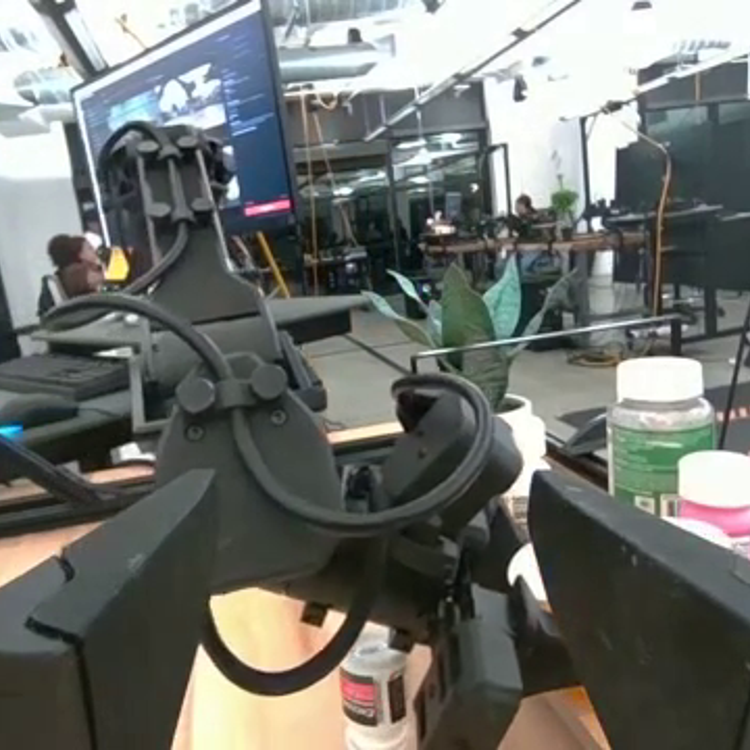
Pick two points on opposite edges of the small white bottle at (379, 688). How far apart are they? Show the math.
Real span ≈ 3.0 cm
Opposite edges: (343, 691), (405, 686)
Span in the image = √((405 - 343)² + (691 - 686)²) = 62 px
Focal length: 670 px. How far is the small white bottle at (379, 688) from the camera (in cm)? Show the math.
Distance = focal length × real span / span in the image = 670 × 3.0 / 62 = 32.4 cm
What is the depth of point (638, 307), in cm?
409.1
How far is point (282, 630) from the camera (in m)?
0.478
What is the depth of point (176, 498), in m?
0.090
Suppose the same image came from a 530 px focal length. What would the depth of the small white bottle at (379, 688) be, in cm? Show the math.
Distance = focal length × real span / span in the image = 530 × 3.0 / 62 = 25.6 cm
